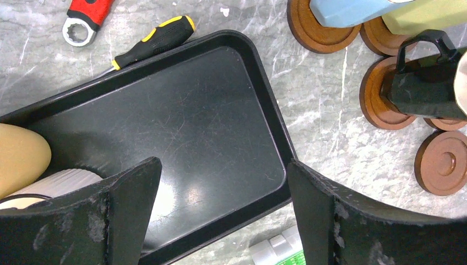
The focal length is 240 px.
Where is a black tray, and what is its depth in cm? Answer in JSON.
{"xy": [184, 110], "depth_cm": 30.6}
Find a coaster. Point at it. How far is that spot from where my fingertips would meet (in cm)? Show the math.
Where the fingertips would meet: at (223, 162), depth: about 14.9 cm
Coaster: at (325, 40), depth: about 32.2 cm
Ahead = object depth - fingertip depth = 32.2 - 14.9 = 17.3 cm
Right of the fingertips: about 13.2 cm
Down from the fingertips: about -14.5 cm
Straight-line distance = sqrt(ahead^2 + right^2 + down^2) = sqrt(17.3^2 + 13.2^2 + (-14.5)^2) = 26.1 cm
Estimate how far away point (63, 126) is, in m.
0.281
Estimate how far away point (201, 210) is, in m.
0.325
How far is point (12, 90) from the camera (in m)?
0.268
